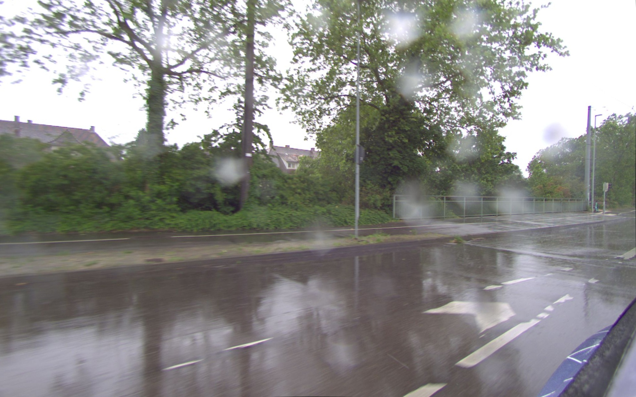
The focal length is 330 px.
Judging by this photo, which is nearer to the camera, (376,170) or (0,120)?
(376,170)

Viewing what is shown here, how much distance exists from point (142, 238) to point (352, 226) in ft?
26.8

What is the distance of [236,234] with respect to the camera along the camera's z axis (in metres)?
12.4

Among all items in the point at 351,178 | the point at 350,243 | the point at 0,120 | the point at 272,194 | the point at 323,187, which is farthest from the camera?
the point at 0,120

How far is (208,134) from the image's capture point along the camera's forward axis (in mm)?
16277

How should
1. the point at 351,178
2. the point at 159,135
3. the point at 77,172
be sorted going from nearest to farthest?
the point at 77,172 → the point at 159,135 → the point at 351,178

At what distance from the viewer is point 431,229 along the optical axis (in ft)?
44.5

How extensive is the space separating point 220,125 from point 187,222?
6.94 m

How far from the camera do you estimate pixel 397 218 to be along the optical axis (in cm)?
1675

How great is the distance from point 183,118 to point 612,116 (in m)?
57.4

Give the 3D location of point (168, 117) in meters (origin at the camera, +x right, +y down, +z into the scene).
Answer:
(-6.20, -3.18, 14.00)

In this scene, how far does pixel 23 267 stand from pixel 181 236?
14.0 ft

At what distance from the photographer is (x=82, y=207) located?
10.7 metres

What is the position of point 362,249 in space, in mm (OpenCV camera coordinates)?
(1407, 1531, 9527)

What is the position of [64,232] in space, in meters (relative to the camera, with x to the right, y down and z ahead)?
(-7.74, 1.14, 10.23)

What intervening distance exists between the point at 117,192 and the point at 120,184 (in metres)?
0.30

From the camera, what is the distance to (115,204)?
12.5 metres

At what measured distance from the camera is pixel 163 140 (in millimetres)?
11927

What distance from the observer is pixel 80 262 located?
660 cm

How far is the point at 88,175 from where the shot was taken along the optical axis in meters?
10.9

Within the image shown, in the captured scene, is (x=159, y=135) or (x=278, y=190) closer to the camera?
(x=159, y=135)

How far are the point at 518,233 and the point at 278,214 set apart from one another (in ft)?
34.2

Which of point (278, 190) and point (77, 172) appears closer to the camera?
point (77, 172)
